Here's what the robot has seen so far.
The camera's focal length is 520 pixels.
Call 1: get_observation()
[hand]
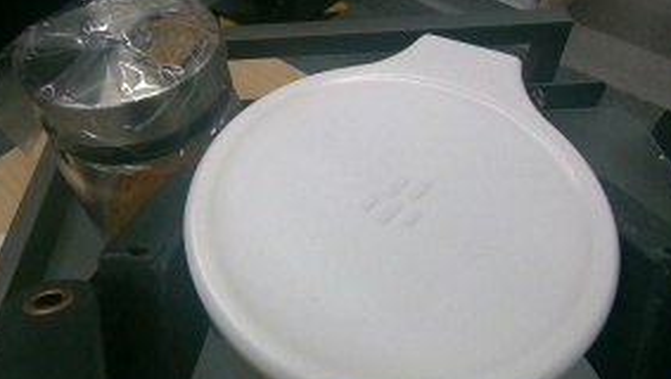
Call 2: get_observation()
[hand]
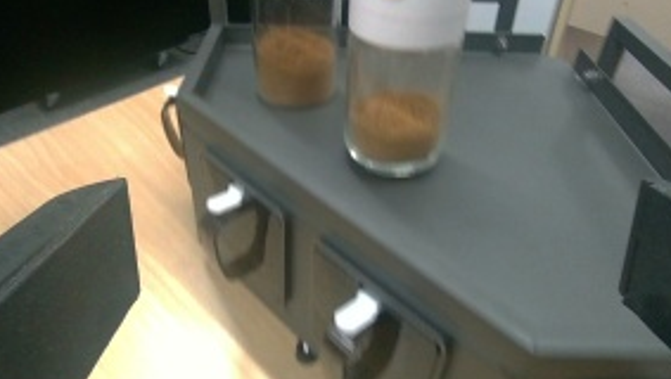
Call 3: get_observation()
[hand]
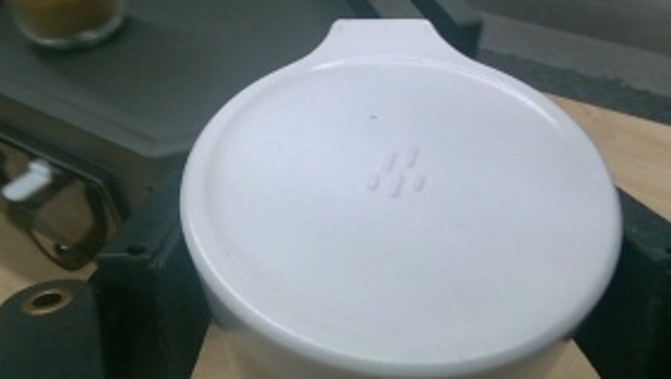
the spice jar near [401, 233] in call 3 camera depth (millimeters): 68
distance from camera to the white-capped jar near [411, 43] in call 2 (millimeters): 254
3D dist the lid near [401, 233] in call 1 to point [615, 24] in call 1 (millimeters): 1821
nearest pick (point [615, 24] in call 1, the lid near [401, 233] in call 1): lid near [401, 233] in call 1
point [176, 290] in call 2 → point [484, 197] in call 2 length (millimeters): 237
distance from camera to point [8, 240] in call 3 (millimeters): 366
